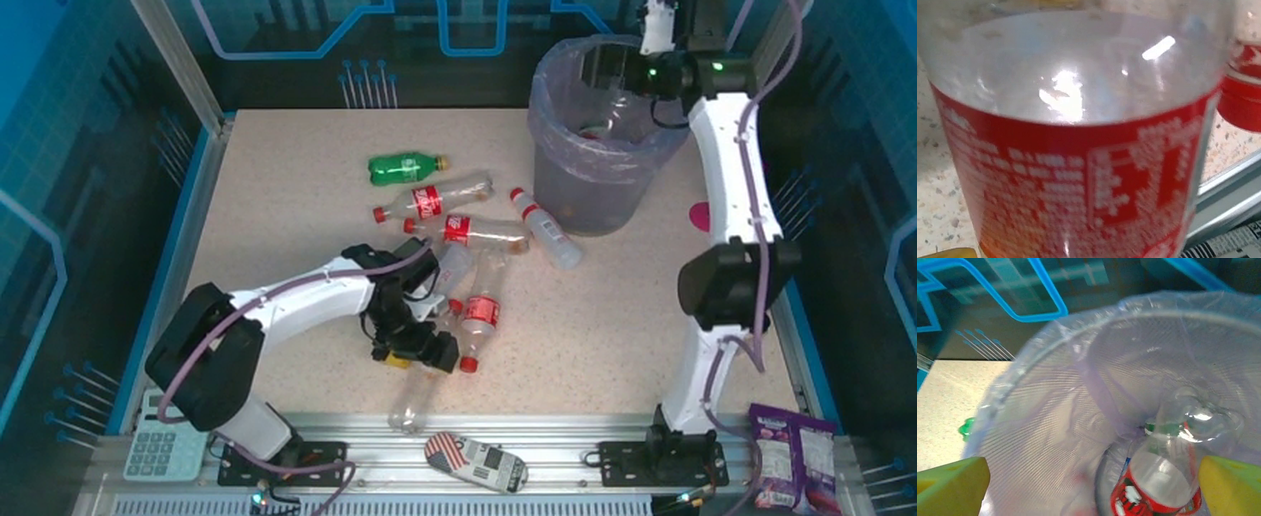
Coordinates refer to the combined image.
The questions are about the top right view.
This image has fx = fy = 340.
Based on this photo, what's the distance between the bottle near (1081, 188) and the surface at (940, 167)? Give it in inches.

2.9 in

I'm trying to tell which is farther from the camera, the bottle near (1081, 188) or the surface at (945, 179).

the surface at (945, 179)

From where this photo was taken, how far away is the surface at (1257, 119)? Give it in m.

0.096 m

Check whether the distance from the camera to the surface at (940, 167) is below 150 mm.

yes

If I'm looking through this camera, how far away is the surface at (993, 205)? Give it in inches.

2.5 in

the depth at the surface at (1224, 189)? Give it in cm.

18.6 cm

